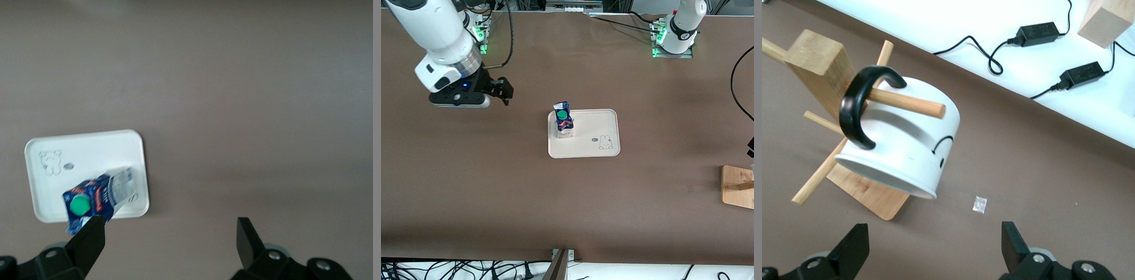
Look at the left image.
From the wrist camera view, is the milk at pixel x=99, y=198 on the gripper's left side?
Answer: yes
How far does the milk at pixel x=99, y=198 lie from the point of view of this shot? I need it in mm.
Answer: 409
